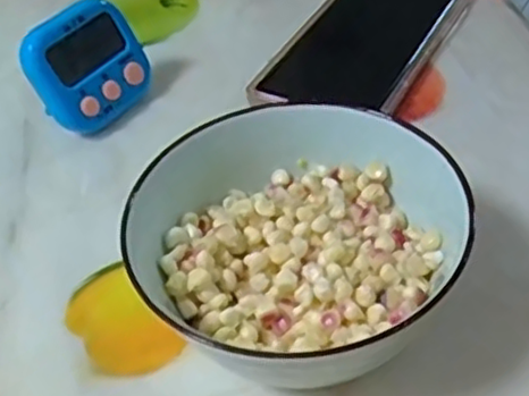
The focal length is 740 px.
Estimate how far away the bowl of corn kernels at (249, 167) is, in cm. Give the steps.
Edge pixels: (119, 245), (473, 245)
True size ≈ 14.1 cm
Apparent size = 473 - 119 = 354 px
Distance = focal length · true size / apparent size = 740 · 14.1 / 354 = 29.5 cm
